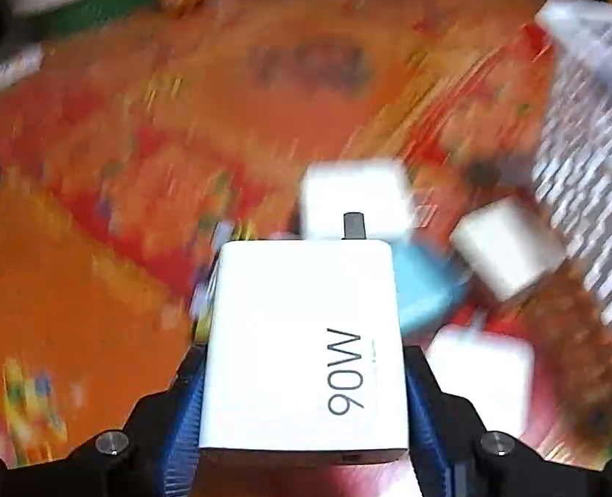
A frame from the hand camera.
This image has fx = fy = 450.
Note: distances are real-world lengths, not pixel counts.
Length of the straight line joining the point at column 422, row 59 and the point at column 245, row 478?
38.1 centimetres

20 centimetres — is the point at column 412, row 188 closer than that to the camera? Write 1 for yes and 0 for no.
0

What's the z-distance of the point at column 22, row 73 from the camera?
45.9 centimetres

What is the depth separation between the point at column 245, row 478 and the point at column 384, row 196, the farther of the two?
5.2 centimetres

Can you estimate how far the point at column 77, row 82 is from the point at column 271, row 352?
44.0 centimetres

Tell me how far into the scene the point at column 271, row 352 sits, measured from the camera.
10.5 centimetres

